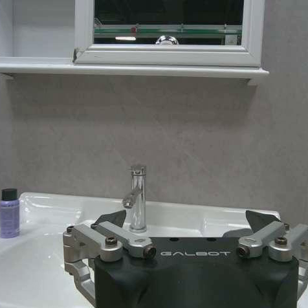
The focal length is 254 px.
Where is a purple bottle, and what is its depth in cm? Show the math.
Position in the image: (9, 213)
Edge pixels: (9, 188), (9, 237)
Apparent span = 237 − 188 = 49 px
Physical span ≈ 12.4 cm
Distance from the camera = focal length × physical span / apparent span = 254 × 12.4 / 49 = 64.3 cm
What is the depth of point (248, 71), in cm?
61.9
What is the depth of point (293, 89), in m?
0.716
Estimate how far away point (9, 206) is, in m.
0.630
